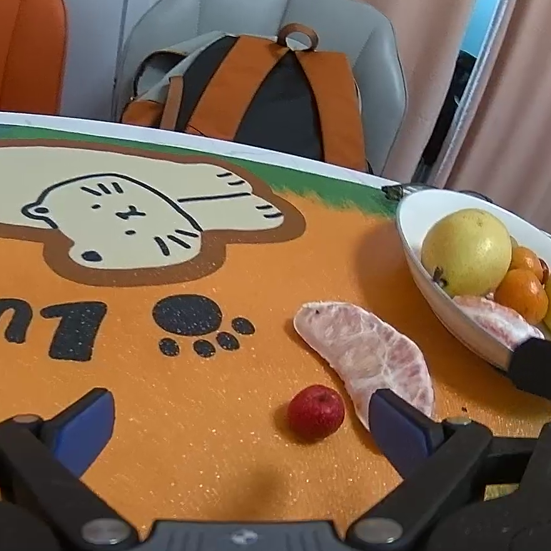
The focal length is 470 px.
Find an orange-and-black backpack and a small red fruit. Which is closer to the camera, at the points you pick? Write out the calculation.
Orange-and-black backpack: pixel (247, 99), depth ~ 62.3 cm
Small red fruit: pixel (314, 412), depth ~ 19.7 cm
Comparison: 19.7 < 62.3
Closer to the camera: small red fruit
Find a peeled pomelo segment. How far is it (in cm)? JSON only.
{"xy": [363, 359], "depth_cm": 23.2}
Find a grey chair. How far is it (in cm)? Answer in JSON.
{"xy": [266, 18], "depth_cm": 71.3}
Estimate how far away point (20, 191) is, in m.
0.305
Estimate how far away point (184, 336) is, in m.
0.238
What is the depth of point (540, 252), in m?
0.350
